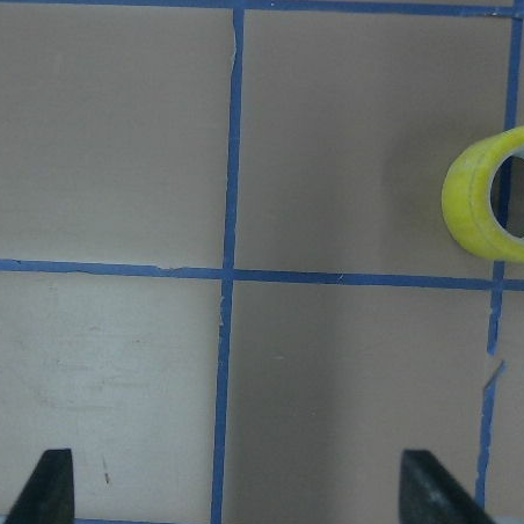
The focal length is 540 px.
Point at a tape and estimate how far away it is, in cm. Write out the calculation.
Pixel: (470, 218)
Endpoints: (500, 133), (500, 259)
Size in pixels = 259 − 133 = 126 px
Real size ≈ 10.0 cm
Distance from the camera = focal length × real size ÷ size in pixels = 540 × 10.0 ÷ 126 = 42.9 cm
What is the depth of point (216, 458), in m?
0.496
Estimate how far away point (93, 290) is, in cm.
49.0
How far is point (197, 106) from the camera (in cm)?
47.8
